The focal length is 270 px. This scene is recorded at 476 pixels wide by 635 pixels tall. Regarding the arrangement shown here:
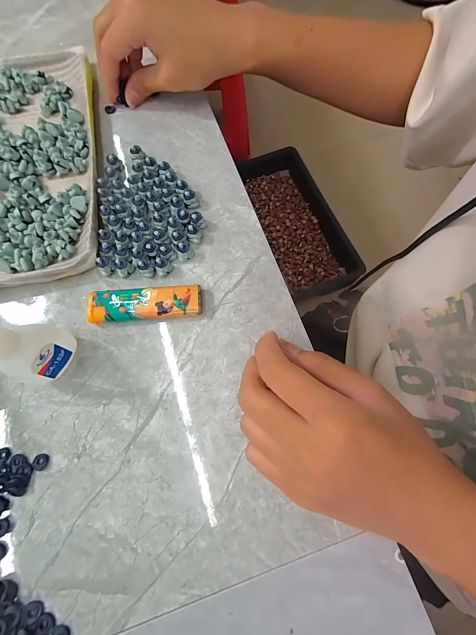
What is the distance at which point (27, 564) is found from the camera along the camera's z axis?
15.7 centimetres

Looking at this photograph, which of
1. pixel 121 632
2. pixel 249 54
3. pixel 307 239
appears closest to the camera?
pixel 121 632

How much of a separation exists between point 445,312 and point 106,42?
13.74 inches

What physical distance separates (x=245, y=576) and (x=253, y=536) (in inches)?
0.73

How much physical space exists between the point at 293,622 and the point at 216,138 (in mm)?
344

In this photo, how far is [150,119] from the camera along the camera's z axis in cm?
25.2

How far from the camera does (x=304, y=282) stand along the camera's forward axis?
1.01 m

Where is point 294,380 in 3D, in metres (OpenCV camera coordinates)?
(0.027, 0.030, 0.134)

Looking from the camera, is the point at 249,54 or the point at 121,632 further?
the point at 249,54

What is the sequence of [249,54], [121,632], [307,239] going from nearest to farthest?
[121,632] < [249,54] < [307,239]

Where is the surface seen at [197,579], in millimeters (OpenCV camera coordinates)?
(-22, 144, 154)

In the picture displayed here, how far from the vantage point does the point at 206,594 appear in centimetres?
15.2

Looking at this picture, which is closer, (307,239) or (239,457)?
(239,457)

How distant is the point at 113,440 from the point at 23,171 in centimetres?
22.8

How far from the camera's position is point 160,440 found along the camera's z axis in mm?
175

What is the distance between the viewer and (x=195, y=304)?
0.19m

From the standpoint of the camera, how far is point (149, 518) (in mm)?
163

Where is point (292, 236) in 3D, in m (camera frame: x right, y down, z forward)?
(0.209, -0.319, 1.069)

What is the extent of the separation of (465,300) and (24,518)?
330mm

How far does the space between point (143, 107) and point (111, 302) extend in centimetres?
20.1

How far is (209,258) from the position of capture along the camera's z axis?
0.21 metres

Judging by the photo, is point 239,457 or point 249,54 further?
point 249,54

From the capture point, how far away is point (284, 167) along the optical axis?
1.13 metres
